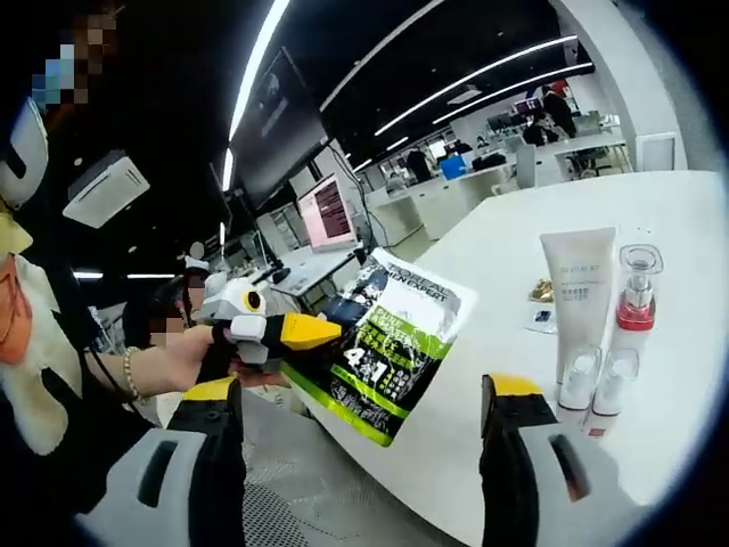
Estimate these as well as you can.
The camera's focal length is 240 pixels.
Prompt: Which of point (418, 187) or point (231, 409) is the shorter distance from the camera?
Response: point (231, 409)

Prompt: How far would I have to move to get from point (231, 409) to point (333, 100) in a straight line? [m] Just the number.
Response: 4.52

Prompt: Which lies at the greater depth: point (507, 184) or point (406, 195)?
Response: point (406, 195)

